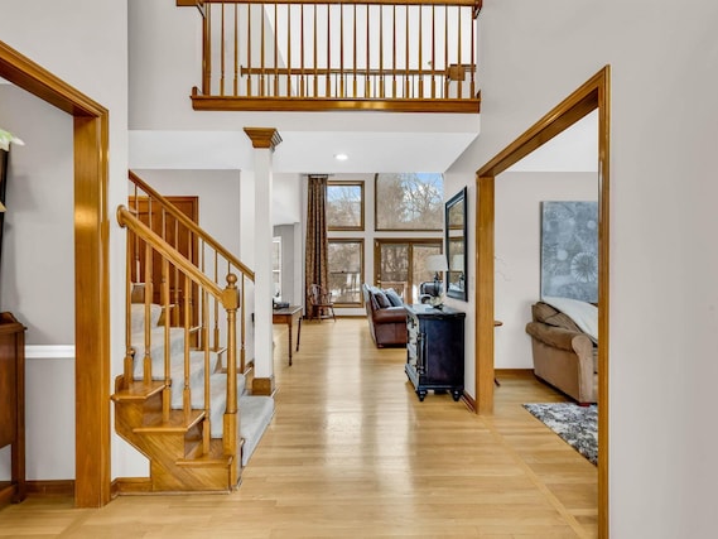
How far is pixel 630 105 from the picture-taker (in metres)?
1.50

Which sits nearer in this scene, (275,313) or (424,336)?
(424,336)

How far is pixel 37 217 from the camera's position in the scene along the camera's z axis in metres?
2.18

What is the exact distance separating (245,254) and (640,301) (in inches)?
163

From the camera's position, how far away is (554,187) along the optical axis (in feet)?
14.8

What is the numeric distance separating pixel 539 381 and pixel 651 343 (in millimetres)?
3169

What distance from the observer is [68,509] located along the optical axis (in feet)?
6.83

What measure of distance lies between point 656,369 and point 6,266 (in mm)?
3059

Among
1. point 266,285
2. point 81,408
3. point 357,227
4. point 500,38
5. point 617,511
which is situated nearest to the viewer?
point 617,511

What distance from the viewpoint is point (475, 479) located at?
92.1 inches

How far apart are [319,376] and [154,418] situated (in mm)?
2367

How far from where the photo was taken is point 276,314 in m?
4.61

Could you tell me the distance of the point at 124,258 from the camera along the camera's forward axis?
2.28 meters

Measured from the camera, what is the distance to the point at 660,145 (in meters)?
1.35

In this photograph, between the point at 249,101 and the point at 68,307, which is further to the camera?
the point at 249,101

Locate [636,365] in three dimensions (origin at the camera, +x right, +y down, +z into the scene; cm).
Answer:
(103, 36, 146)

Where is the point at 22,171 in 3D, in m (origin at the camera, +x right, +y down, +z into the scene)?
(-1.82, -0.53, 2.18)

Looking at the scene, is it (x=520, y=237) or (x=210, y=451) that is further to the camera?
(x=520, y=237)

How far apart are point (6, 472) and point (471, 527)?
2.47 m

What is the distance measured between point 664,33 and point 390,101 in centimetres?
213

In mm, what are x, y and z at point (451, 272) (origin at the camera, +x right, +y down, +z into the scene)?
(984, 27, 4219)

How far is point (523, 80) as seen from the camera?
2.44m

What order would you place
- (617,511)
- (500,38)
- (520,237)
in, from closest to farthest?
1. (617,511)
2. (500,38)
3. (520,237)
